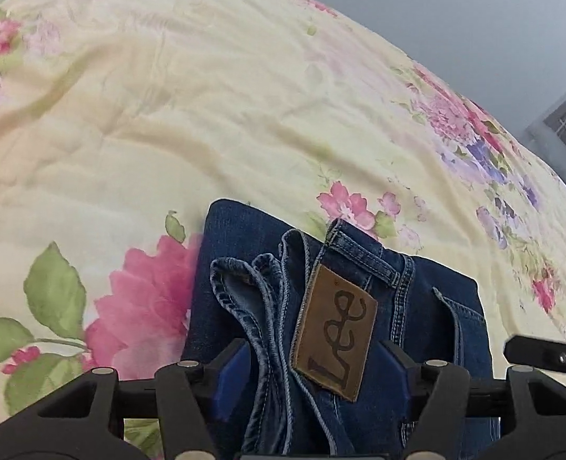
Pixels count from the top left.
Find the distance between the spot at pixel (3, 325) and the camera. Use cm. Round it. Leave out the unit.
16
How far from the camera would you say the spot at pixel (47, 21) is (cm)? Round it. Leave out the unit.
27
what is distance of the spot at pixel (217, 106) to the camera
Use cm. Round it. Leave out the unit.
35
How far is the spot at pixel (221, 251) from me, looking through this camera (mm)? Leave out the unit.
242
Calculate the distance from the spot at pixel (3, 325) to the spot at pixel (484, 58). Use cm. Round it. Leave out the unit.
222
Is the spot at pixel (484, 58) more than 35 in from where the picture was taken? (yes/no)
Yes
